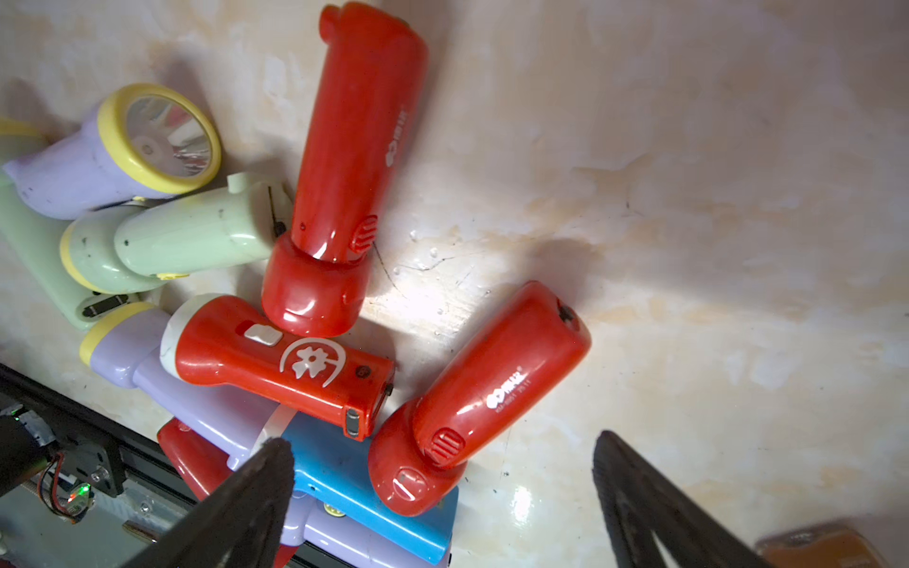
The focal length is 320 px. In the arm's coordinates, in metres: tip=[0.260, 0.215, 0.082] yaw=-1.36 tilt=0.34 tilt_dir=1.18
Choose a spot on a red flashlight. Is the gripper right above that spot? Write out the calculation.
Red flashlight: at (531, 344)
Spot straight below the gripper: (471, 378)
Offset right in the picture ≈ 0.023 m
Offset up in the picture ≈ 0.018 m
Picture right, in the arm's axes = (cos(yaw), sin(yaw)) = (cos(-1.36), sin(-1.36)) = (0.209, -0.978)
Picture up, in the arm's axes = (-sin(yaw), cos(yaw)) = (0.978, 0.209)
Move = offset right · picture right + offset up · picture up = 0.023 · (0.209, -0.978) + 0.018 · (0.978, 0.209) = (0.022, -0.019) m
New position = tip + move = (0.260, 0.215) + (0.022, -0.019) = (0.282, 0.196) m
Distance to move = √(0.022² + (-0.019)²) = 0.029 m
Lined up (within 0.02 m)? 0.029 ≥ 0.02, so no
